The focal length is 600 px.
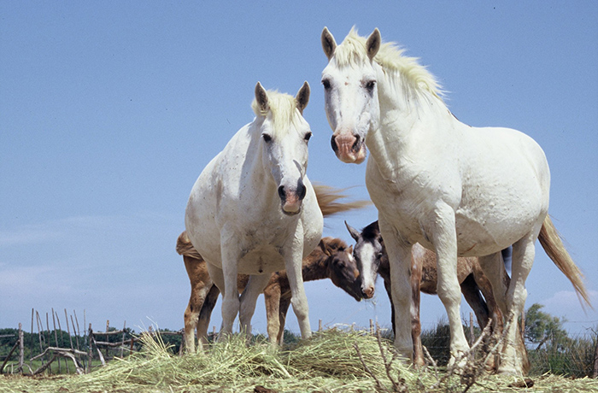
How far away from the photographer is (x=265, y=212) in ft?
17.9

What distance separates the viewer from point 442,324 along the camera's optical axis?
11594 mm

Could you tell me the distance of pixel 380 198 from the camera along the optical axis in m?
4.95

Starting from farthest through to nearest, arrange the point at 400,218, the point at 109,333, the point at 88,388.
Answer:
the point at 109,333 → the point at 400,218 → the point at 88,388

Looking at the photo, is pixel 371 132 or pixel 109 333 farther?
pixel 109 333

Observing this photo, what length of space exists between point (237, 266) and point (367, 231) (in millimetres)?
3935

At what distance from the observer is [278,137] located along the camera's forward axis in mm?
5164

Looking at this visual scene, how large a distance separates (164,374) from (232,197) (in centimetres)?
187

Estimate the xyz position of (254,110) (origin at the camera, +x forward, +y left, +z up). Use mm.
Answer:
(5750, 428, 820)

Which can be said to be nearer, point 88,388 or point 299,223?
point 88,388

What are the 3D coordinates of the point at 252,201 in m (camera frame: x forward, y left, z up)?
(5.48, 0.42, -0.04)

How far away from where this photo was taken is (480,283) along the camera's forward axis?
9.22m

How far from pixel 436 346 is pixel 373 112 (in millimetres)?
7720

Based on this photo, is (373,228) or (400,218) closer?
(400,218)

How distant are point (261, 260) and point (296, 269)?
60 centimetres

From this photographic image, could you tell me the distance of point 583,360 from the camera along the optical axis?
30.6 ft

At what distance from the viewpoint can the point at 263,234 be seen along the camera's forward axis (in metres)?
5.50

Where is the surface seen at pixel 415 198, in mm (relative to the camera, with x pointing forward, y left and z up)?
(4711, -912, -17)

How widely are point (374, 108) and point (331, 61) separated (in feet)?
1.60

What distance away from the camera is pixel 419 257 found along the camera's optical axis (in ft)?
27.9

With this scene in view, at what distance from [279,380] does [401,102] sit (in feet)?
7.83

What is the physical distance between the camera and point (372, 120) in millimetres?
4543

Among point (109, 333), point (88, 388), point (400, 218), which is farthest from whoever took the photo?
point (109, 333)
